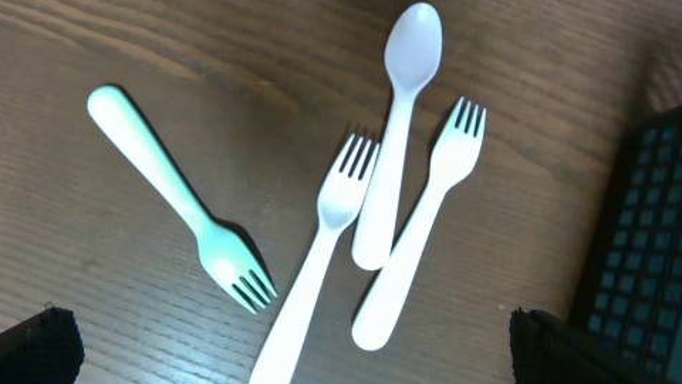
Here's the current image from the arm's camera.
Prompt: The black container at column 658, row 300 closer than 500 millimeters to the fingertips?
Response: Yes.

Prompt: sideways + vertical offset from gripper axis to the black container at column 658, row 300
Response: 173 millimeters right and 76 millimeters down.

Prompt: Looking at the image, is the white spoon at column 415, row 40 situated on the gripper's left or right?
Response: Right.

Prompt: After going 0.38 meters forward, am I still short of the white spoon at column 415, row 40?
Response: No.

